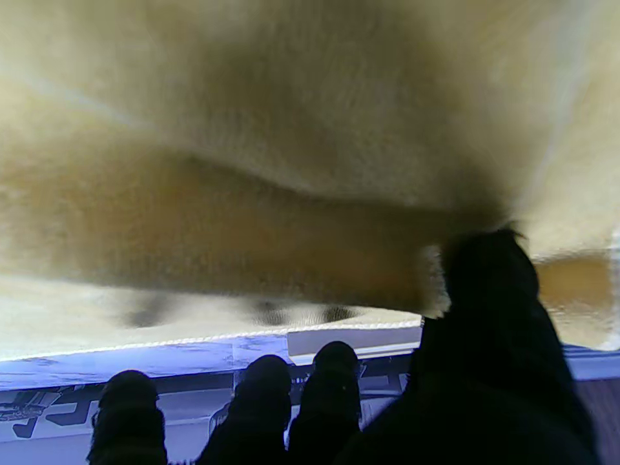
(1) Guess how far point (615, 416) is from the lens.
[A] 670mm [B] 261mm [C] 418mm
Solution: C
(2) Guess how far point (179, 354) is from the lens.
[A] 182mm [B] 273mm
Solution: B
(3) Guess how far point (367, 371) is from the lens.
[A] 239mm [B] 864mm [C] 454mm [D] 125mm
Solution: C
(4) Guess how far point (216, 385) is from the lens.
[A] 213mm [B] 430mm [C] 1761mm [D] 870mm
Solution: B
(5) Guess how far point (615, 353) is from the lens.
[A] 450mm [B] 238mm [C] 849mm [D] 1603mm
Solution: A
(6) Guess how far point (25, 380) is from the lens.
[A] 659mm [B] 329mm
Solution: B
